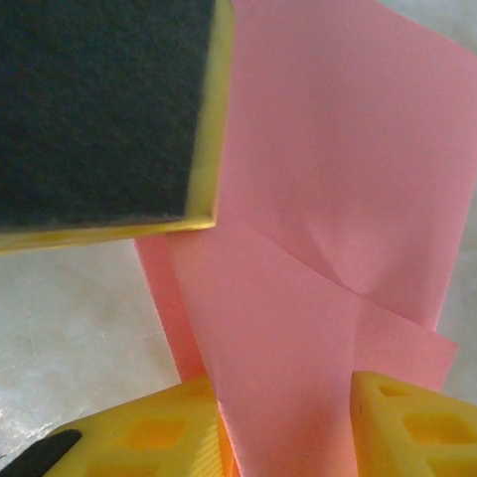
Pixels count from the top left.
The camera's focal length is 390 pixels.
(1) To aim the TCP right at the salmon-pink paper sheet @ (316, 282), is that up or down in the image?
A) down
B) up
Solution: B)
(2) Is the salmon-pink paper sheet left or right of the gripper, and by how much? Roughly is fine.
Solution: right: 6 millimetres
